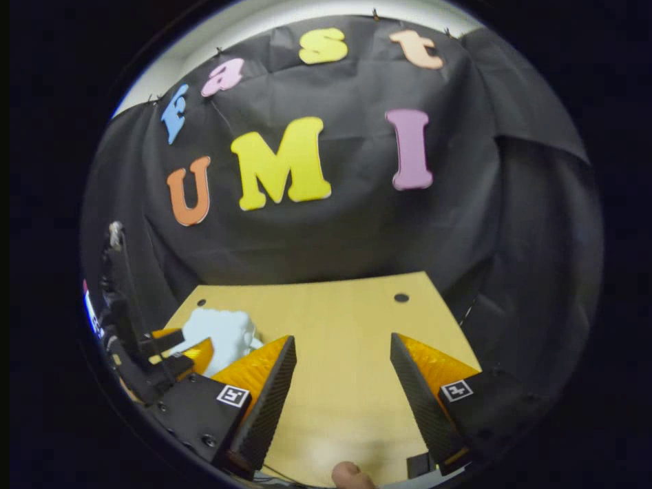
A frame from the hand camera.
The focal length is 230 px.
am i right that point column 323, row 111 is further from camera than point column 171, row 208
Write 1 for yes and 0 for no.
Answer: 0
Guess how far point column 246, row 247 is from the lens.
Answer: 85.9 cm
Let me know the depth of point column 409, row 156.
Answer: 63.2 cm
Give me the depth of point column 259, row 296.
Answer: 81.4 cm
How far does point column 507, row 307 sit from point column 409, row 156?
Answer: 87.2 cm
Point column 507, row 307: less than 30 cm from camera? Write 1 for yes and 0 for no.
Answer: 0
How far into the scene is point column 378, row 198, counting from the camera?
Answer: 69.1 cm
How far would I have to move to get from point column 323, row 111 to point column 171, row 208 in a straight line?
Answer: 84.7 cm
